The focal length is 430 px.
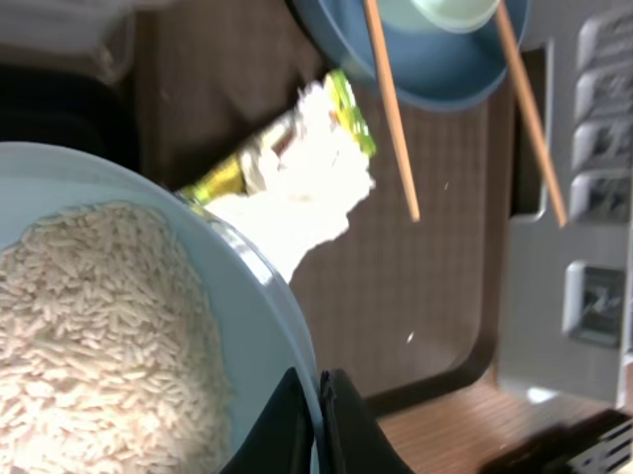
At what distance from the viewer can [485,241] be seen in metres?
0.376

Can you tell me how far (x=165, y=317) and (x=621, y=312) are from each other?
13.64 inches

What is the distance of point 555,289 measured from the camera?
35.9cm

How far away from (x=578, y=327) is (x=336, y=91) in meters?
0.277

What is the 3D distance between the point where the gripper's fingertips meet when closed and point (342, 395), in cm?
2.1

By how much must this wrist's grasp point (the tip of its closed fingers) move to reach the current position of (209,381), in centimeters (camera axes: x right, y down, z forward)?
(-2.5, 0.3, 1.3)

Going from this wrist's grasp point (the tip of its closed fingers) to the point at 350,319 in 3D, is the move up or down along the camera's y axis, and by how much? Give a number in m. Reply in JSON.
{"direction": "down", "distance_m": 0.024}

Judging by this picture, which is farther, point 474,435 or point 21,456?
point 474,435

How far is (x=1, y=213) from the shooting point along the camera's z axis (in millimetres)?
103

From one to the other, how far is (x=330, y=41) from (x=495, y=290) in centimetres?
25.9

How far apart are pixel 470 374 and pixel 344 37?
0.944 feet

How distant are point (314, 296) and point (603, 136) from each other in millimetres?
257

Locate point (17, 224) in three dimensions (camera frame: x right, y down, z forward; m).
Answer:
(-0.076, -0.003, 0.106)

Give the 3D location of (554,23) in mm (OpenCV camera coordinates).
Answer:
(196, -176, 352)

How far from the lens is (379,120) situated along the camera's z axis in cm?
30.2

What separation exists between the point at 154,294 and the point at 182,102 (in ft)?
0.492

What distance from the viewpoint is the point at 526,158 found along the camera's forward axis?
0.380 meters

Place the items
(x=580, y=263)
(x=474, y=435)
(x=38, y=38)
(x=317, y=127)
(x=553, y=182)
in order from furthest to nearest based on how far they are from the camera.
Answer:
(x=474, y=435) → (x=580, y=263) → (x=553, y=182) → (x=317, y=127) → (x=38, y=38)

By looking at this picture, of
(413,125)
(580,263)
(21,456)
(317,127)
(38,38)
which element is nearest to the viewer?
(21,456)

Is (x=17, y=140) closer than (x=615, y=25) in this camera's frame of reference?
Yes

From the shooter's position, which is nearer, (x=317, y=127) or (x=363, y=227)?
(x=317, y=127)

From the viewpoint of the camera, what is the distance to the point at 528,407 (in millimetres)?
442

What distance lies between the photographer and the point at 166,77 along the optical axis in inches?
8.68

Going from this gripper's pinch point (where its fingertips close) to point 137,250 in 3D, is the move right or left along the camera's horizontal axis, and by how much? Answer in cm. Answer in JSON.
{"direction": "left", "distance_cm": 4.3}

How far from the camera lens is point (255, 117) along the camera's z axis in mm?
250

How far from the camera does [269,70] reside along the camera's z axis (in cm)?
25.3

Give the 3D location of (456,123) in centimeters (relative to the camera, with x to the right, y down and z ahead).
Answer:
(11.3, -9.2, 34.5)
